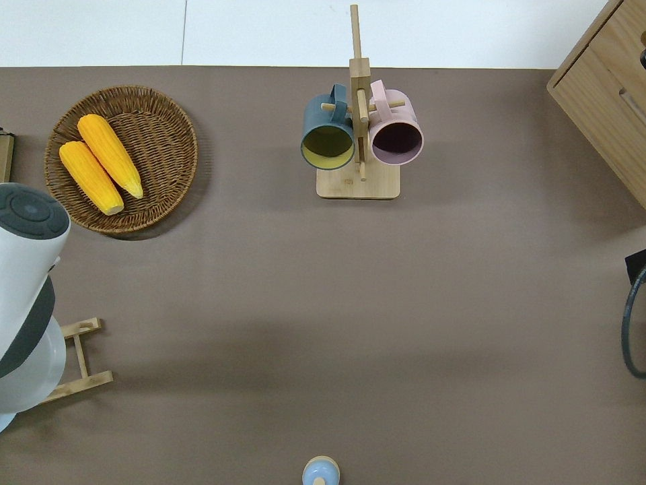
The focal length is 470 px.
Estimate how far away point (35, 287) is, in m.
0.429
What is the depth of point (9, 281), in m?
0.407
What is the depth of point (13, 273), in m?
0.409
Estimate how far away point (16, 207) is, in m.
0.422
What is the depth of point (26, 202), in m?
0.433
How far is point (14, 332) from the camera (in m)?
0.404
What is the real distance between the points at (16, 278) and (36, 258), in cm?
2.3
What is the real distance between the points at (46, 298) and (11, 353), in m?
0.058
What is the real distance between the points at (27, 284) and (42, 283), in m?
0.024
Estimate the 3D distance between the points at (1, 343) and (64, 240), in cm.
10.3
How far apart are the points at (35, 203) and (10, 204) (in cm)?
2.1
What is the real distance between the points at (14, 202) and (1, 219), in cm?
2.4
